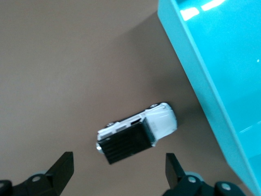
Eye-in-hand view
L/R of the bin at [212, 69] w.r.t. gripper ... Right
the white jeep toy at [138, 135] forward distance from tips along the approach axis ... 6 centimeters
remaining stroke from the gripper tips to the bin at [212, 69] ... 10 centimeters
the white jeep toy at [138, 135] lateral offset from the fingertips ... 2 centimeters to the right
